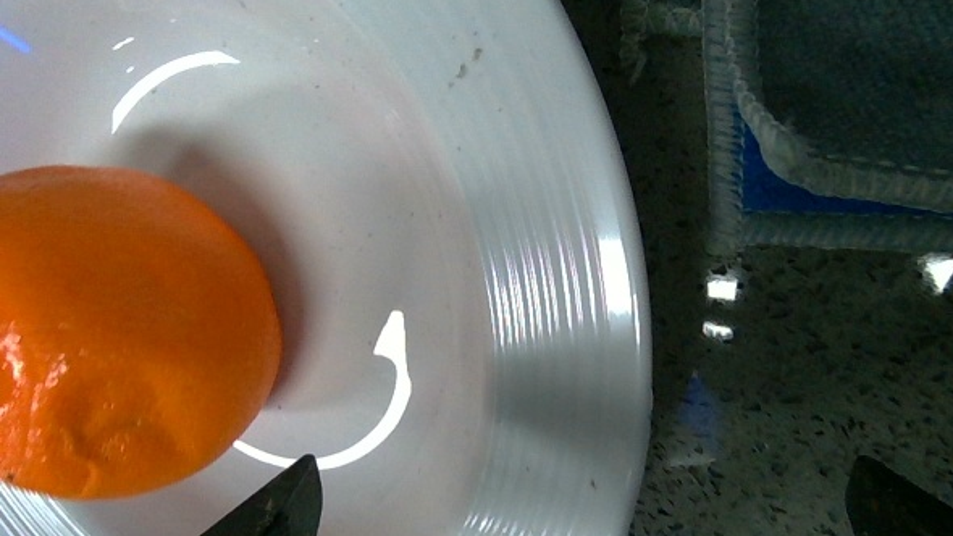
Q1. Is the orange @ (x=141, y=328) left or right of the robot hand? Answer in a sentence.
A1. For alignment with the orange @ (x=141, y=328), the direction of travel is left.

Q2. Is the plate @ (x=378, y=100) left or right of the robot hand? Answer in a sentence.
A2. For alignment with the plate @ (x=378, y=100), the direction of travel is left.

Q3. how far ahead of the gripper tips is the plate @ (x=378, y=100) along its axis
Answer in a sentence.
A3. Ignoring sideways offset, the plate @ (x=378, y=100) is ahead of the fingertips along the gripper's axis by 52mm.

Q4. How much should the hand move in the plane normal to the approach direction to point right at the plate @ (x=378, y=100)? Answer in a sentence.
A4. In the tool frame, pointing the fingers straight at the plate @ (x=378, y=100) calls for a shift of 35mm left and 46mm up.

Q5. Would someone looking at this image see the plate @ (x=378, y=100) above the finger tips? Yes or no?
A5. Yes.

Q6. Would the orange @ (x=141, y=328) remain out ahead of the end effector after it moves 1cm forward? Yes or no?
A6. Yes.

